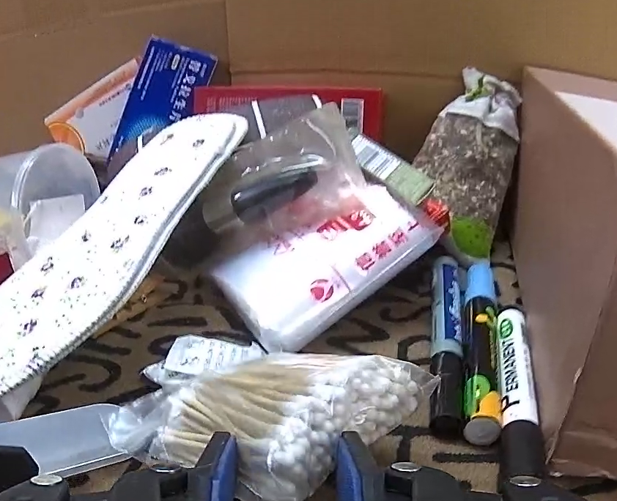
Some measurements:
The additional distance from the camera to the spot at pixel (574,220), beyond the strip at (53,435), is 3 cm.
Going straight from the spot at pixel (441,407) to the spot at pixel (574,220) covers 9 cm.
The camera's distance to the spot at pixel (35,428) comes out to 16 cm.
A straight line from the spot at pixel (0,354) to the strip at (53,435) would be 6 cm long.
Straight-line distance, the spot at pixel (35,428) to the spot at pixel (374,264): 17 cm.
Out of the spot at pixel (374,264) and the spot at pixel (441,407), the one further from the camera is the spot at pixel (374,264).
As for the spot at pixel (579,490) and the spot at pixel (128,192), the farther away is the spot at pixel (128,192).
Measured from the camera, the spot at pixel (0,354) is 20 cm away.
